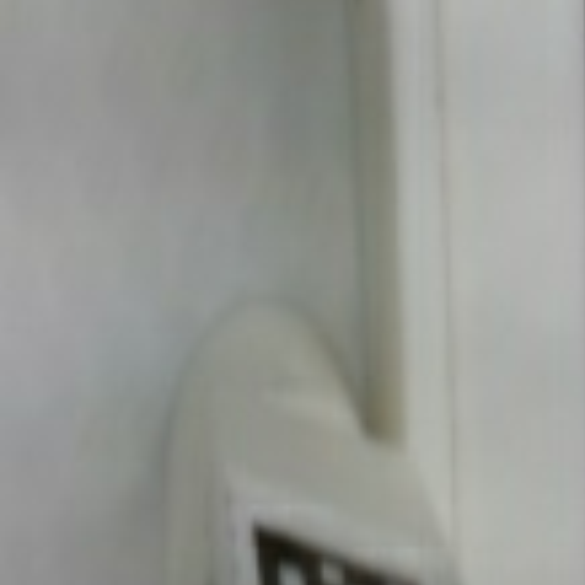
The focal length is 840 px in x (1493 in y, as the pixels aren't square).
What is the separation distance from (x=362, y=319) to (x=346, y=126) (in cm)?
2.0

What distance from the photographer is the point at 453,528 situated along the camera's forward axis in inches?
5.02

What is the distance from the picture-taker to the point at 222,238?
0.143m

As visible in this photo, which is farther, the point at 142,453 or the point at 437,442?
the point at 142,453

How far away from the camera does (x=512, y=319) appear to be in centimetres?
12.4

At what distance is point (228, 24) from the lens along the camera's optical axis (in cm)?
13.8

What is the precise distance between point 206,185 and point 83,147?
0.068ft

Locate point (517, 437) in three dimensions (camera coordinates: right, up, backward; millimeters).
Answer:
(33, -12, -127)

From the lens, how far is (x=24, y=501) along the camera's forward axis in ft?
0.475

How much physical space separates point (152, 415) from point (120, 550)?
15 mm

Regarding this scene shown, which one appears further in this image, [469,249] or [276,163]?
[276,163]

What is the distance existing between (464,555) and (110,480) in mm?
60

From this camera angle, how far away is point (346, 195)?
0.145 metres

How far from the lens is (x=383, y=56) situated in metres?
0.117

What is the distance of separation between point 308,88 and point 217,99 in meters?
0.015

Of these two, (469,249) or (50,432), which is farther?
(50,432)

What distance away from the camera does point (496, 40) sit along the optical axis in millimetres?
118

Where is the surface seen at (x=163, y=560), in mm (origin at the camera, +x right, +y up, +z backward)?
(-23, -27, -150)

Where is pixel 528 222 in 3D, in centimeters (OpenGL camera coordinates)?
(3.4, 0.6, -12.2)

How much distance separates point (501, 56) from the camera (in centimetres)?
11.8

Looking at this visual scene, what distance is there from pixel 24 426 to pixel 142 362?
0.021m
